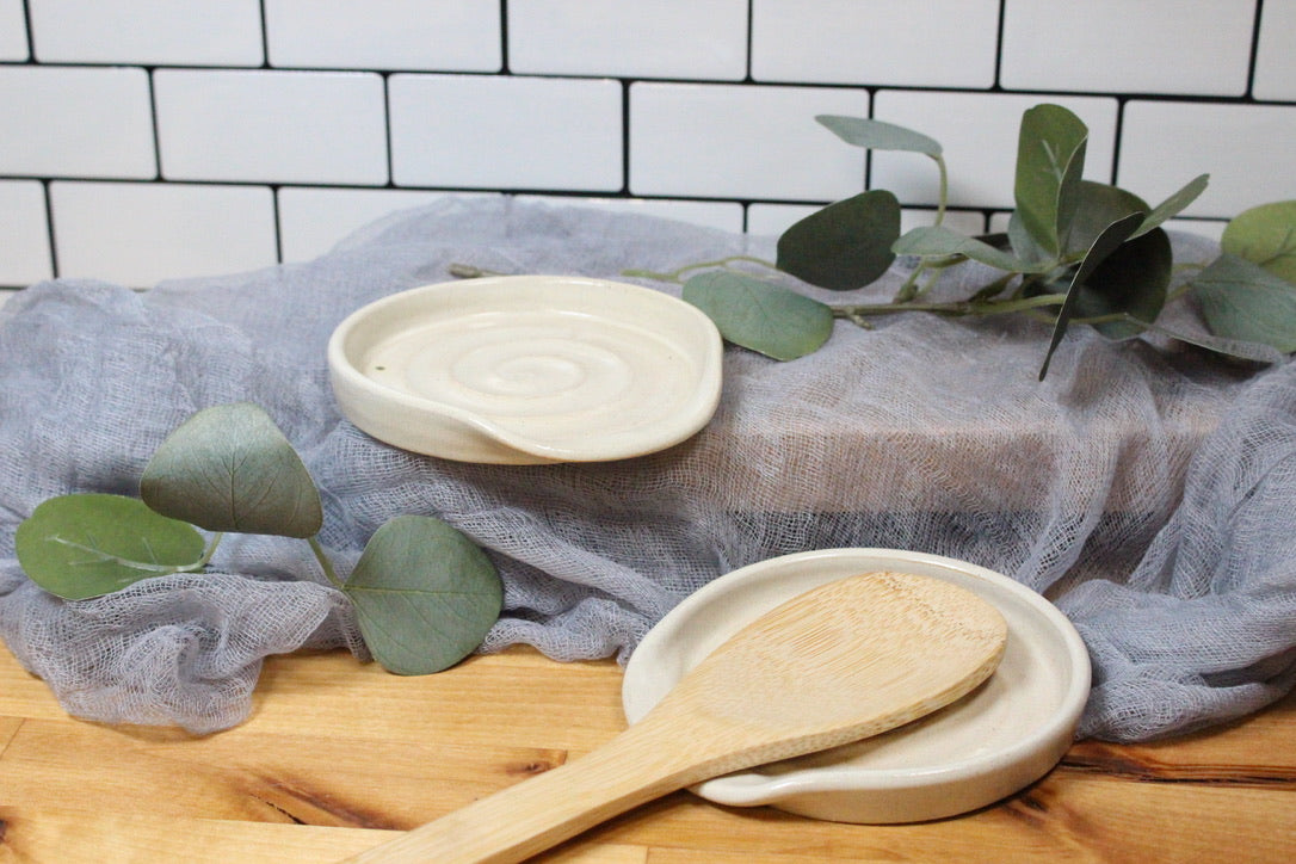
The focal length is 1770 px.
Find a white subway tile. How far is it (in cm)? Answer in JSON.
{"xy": [979, 142], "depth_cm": 104.7}
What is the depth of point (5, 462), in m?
0.833
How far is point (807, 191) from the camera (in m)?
1.068
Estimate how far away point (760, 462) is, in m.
0.820
